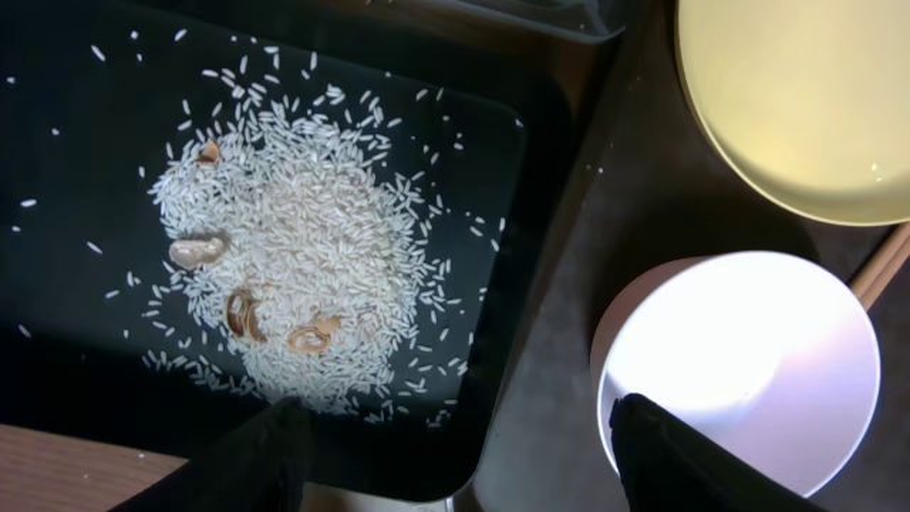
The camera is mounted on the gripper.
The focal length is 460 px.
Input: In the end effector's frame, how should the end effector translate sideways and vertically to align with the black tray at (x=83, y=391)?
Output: 17.1 centimetres to the left; 7.5 centimetres down.
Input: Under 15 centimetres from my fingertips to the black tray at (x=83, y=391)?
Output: No.
